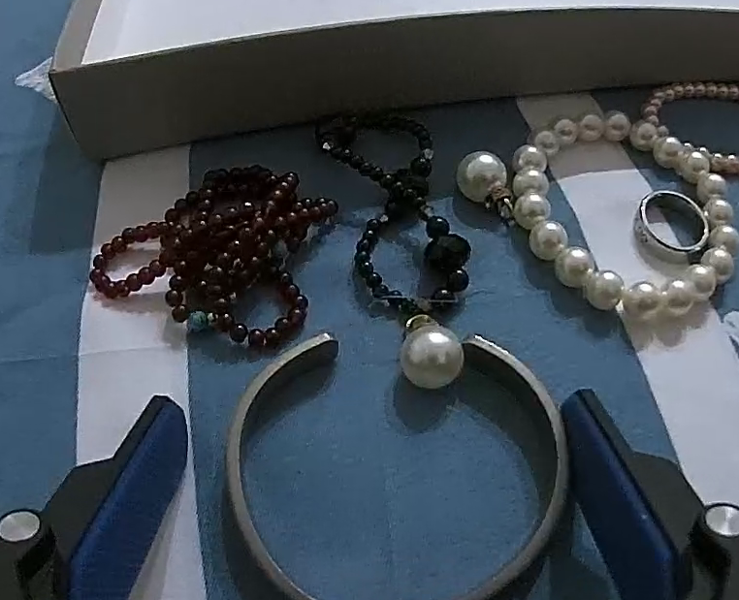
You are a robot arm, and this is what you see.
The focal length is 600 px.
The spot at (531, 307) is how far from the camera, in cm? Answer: 14.1
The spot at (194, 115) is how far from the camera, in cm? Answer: 16.1
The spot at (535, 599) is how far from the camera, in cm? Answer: 10.4
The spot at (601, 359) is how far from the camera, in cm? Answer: 13.3
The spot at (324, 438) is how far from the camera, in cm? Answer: 12.4
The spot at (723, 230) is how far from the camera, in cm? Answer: 14.3
